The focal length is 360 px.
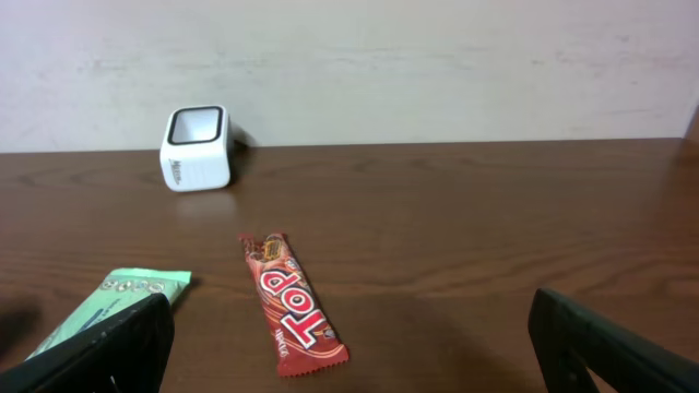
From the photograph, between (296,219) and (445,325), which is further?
(296,219)

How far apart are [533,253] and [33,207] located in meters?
0.626

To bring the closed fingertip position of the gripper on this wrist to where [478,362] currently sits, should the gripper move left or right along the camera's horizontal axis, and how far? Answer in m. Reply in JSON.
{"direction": "right", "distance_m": 0.098}

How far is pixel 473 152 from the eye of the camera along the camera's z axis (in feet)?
1.861

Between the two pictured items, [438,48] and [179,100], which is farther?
[179,100]

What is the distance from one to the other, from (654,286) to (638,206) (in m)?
0.147

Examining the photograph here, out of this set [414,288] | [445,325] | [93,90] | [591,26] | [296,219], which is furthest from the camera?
[93,90]

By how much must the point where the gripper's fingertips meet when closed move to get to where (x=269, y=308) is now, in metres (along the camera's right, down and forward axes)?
(-0.064, 0.060, 0.200)

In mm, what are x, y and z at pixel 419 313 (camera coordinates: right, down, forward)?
(62, 101, 300)

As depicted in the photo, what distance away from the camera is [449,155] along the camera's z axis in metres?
0.563

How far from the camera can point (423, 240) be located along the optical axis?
383mm

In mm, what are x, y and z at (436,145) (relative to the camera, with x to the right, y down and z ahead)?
(151, -82, 594)

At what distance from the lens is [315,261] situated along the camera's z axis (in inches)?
14.25

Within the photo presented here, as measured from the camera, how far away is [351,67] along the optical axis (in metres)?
0.546

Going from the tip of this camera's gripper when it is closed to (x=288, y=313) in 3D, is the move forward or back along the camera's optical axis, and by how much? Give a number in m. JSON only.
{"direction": "forward", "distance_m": 0.189}

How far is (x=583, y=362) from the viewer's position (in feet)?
0.252

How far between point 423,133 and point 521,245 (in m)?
0.280

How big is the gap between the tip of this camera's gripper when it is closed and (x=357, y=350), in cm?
19.8

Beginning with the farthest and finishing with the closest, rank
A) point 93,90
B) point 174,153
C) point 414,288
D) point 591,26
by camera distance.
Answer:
point 93,90
point 591,26
point 174,153
point 414,288

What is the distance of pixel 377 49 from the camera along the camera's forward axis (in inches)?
20.94

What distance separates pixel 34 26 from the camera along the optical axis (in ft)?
1.752

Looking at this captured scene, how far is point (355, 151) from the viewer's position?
58.8cm

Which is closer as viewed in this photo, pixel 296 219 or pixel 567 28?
pixel 296 219

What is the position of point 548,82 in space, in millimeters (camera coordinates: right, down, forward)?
(318, -177, 552)

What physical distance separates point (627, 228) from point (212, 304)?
1.447ft

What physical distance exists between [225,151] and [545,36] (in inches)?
19.31

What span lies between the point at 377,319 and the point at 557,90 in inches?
19.14
